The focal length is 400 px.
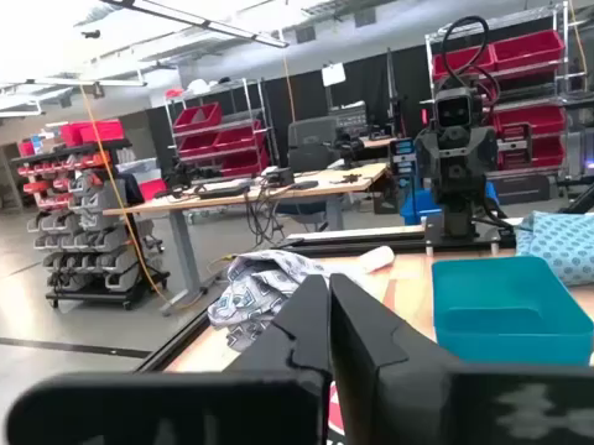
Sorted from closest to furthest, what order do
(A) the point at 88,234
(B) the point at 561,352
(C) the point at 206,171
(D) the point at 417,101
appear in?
(B) the point at 561,352 < (A) the point at 88,234 < (D) the point at 417,101 < (C) the point at 206,171

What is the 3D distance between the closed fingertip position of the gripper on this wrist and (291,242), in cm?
79.5

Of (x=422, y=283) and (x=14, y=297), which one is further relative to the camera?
(x=14, y=297)

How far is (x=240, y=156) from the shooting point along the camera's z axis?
4713 mm

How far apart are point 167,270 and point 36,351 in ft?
3.801

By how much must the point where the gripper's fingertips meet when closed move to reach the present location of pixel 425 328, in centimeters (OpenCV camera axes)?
(15.1, 11.1, 38.9)

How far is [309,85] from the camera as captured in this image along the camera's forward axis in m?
4.657

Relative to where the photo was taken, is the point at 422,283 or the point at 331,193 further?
the point at 331,193

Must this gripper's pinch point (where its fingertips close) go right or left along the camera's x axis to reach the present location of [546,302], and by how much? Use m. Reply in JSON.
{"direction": "right", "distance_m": 0.277}

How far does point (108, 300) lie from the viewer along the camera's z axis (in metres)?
2.916

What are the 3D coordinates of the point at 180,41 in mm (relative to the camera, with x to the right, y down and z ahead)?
(-1495, -2312, 5055)

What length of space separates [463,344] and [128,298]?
2.894 meters

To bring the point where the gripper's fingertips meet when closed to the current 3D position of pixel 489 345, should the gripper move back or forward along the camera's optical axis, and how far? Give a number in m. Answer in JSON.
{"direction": "forward", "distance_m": 0.242}

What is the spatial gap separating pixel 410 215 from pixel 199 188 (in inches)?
55.20

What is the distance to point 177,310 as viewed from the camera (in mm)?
2729

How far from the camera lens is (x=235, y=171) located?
15.639ft

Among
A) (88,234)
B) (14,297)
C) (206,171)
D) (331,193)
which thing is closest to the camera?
(331,193)

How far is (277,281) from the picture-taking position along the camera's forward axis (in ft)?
1.512

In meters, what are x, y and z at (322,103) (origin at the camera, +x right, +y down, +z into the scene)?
(0.285, -1.368, 4.610)

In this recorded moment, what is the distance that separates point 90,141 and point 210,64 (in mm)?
2964

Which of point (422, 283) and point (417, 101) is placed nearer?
point (422, 283)

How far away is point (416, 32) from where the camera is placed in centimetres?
453.0

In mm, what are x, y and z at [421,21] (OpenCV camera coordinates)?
(1387, -2251, 4519)

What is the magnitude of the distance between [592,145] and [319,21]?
316.5 cm

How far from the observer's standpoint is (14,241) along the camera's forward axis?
16.697 ft

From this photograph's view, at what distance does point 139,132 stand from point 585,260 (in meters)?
5.608

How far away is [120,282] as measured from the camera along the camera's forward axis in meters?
2.852
